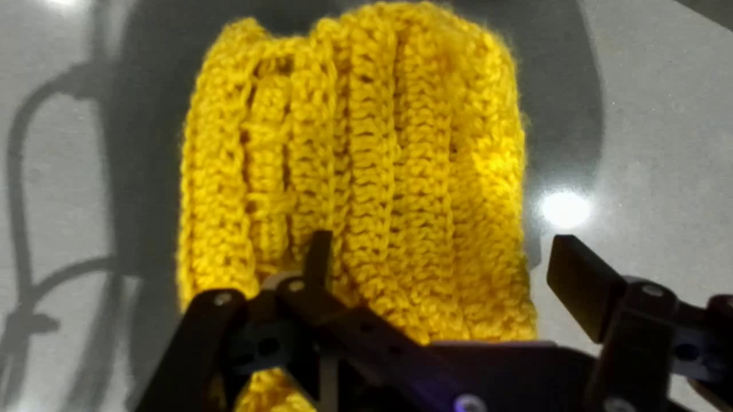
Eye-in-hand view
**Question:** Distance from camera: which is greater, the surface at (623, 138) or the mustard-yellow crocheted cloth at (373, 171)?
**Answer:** the surface at (623, 138)

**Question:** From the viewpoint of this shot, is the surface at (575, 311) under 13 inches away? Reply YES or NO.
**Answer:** YES

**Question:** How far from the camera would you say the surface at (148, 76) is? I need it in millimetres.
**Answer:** ~187 millimetres

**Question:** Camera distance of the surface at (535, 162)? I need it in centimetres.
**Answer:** ~21.4 centimetres

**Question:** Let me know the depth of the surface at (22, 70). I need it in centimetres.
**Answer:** ~18.0 centimetres

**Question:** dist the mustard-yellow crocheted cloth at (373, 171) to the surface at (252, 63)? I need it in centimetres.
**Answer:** ~5.9 centimetres

